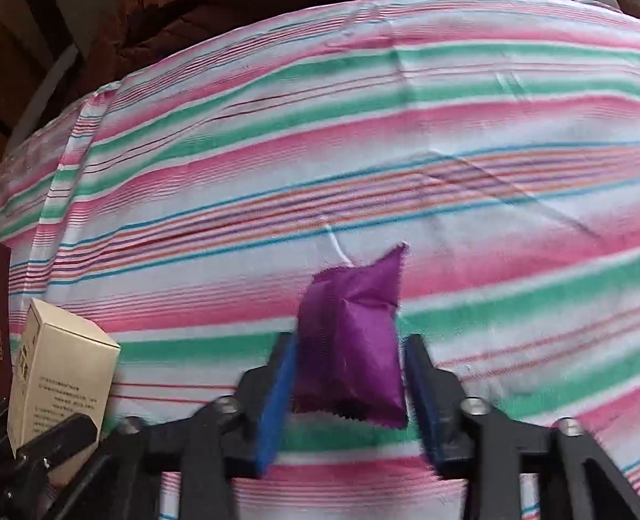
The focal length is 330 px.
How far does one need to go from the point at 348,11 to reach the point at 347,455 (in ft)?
1.06

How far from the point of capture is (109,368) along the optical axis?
0.15 m

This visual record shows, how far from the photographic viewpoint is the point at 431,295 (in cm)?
14.1

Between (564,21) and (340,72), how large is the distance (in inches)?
8.66

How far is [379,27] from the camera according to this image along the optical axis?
21.1cm

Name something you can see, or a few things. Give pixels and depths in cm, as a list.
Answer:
- purple sachet (352, 348): 9.9 cm
- striped cloth (458, 135): 16.5 cm

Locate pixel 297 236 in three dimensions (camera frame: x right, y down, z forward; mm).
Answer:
(-11, -12, 168)

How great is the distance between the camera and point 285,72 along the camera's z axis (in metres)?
0.22

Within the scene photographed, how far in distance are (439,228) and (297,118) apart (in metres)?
0.11

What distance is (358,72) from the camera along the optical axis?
0.655ft

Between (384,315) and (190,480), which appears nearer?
(190,480)

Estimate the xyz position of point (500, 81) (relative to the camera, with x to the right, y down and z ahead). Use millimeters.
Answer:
(115, -116, 171)

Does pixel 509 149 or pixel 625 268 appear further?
pixel 509 149

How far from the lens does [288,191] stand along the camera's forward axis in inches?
7.04

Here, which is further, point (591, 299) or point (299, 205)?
point (299, 205)

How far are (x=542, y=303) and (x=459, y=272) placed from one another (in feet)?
0.14

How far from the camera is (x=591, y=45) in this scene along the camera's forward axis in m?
0.16

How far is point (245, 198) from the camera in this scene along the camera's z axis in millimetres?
185
